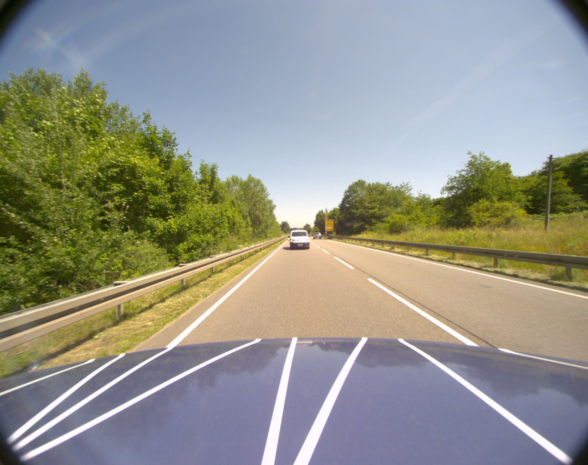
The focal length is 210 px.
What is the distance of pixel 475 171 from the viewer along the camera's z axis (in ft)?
74.9

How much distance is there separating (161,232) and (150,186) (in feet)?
7.09

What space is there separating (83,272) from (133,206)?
5224 millimetres

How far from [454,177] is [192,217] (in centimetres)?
2836

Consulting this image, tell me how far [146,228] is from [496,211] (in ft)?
88.6

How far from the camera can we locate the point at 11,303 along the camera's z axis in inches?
176

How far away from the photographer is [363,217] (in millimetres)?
43474

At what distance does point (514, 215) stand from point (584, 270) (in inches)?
718

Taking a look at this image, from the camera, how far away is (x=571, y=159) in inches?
1284

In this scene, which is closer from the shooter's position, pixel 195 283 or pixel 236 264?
pixel 195 283

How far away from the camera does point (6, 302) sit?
5200mm

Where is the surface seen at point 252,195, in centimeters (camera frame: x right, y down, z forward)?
(-819, -760, 3963)

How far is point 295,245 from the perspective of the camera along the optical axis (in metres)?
19.8

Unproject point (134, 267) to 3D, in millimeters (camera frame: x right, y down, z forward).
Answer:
(-5022, 1015, 6441)

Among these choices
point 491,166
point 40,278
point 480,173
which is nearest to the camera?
point 40,278

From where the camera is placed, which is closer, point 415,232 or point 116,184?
point 116,184

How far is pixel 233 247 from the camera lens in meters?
18.3

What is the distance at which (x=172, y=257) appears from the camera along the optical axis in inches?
390

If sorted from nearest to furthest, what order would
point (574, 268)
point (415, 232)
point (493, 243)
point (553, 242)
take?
point (574, 268) → point (553, 242) → point (493, 243) → point (415, 232)

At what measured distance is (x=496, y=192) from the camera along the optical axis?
19.9 metres

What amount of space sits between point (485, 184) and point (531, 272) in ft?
58.3

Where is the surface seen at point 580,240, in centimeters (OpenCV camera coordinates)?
(1273, 25, 922)

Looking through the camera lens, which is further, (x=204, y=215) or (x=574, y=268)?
(x=204, y=215)
